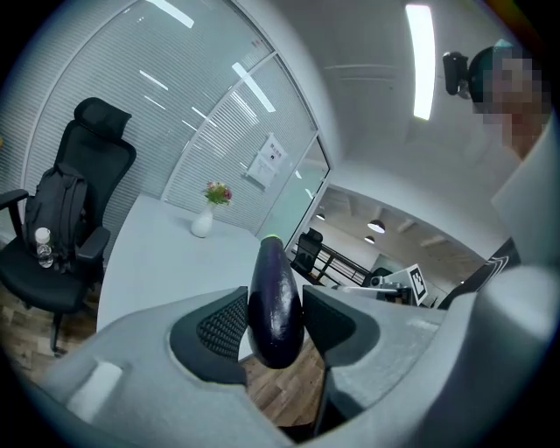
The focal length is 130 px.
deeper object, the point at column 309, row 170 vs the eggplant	The point at column 309, row 170
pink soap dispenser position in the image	Pink soap dispenser not visible
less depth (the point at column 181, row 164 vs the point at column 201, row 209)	The point at column 181, row 164
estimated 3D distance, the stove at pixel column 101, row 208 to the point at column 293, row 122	No stove in view
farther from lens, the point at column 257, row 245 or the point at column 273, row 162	The point at column 273, row 162
